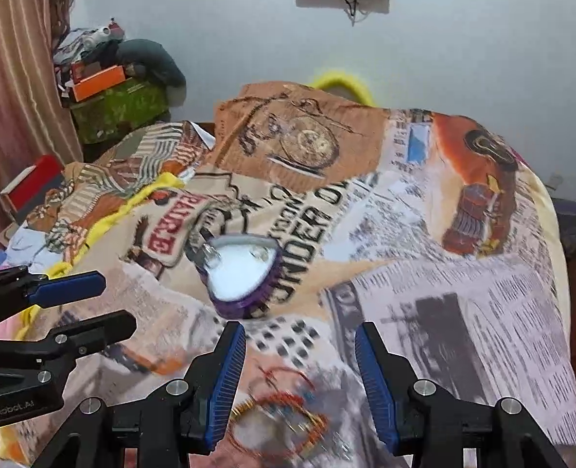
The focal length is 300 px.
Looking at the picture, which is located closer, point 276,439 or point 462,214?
point 276,439

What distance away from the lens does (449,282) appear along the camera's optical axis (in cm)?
28.8

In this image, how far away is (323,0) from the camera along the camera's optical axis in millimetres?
1029

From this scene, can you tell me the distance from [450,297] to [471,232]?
0.189 m

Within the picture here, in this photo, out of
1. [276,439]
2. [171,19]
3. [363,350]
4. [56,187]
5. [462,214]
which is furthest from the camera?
[171,19]

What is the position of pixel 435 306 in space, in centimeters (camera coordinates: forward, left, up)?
(26.4, -14.5, -7.0)

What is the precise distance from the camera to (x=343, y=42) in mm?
1144

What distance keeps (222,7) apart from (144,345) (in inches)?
61.25

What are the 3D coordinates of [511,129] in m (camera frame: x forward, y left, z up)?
(1.077, -1.051, 0.525)

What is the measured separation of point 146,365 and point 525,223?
0.600m

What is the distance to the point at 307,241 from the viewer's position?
0.374 metres

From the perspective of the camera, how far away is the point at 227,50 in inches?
52.54

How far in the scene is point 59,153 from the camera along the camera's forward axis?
1367 millimetres

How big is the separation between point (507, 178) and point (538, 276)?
278mm

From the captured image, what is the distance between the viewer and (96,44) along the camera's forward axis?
1.105 meters

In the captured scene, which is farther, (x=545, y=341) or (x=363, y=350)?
(x=545, y=341)

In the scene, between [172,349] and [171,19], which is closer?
[172,349]

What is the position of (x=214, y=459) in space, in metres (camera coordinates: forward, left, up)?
(0.153, 0.050, -0.147)

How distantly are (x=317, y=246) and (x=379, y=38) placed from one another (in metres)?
1.186

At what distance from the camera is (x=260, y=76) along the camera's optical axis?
1.390 meters

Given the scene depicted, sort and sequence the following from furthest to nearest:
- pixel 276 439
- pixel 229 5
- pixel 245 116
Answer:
1. pixel 229 5
2. pixel 245 116
3. pixel 276 439

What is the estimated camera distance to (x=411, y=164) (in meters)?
0.583

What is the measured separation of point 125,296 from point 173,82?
5.212 ft
